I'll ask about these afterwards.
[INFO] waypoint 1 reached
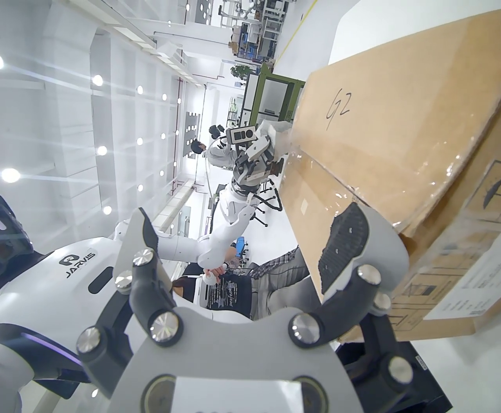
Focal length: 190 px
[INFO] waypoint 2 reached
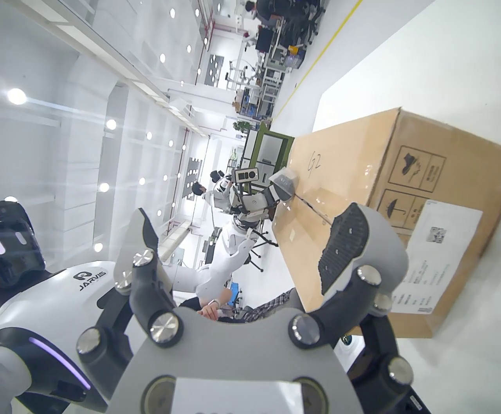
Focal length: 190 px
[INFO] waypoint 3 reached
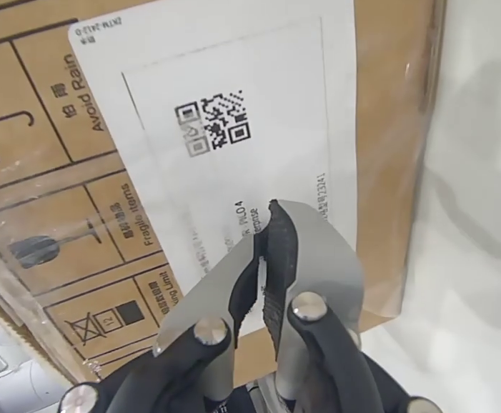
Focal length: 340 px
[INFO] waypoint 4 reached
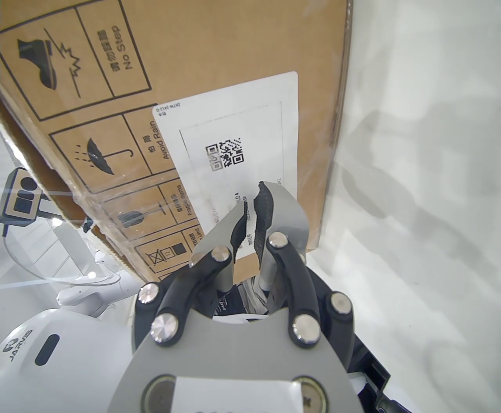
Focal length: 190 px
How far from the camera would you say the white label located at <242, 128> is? Measured from the camera, the white label located at <242, 128> is 0.3 ft away.
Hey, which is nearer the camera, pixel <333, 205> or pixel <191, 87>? From the camera's viewpoint, the closer of pixel <333, 205> and pixel <191, 87> is pixel <191, 87>.
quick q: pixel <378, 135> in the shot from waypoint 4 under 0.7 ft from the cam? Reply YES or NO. YES.
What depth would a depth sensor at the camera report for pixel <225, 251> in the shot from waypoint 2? The camera's distance to pixel <225, 251> in the shot from waypoint 2 comes out to 1.8 ft.
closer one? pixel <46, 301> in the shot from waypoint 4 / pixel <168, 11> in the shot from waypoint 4 In the depth comparison of pixel <46, 301> in the shot from waypoint 4 and pixel <168, 11> in the shot from waypoint 4, the closer one is pixel <168, 11> in the shot from waypoint 4.
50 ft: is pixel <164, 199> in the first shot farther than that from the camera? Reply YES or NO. NO.
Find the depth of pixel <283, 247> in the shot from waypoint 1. From the lens, pixel <283, 247> in the shot from waypoint 1 is about 8.4 ft away.
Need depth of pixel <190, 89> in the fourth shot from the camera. Pixel <190, 89> in the fourth shot appears at a camera distance of 0.3 ft.
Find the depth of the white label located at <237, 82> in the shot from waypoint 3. The depth of the white label located at <237, 82> in the shot from waypoint 3 is 0.3 ft.
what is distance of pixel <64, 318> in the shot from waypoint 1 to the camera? Seen from the camera, pixel <64, 318> in the shot from waypoint 1 lies at a depth of 1.0 ft.
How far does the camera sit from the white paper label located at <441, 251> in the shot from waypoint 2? The depth of the white paper label located at <441, 251> in the shot from waypoint 2 is 0.6 ft.
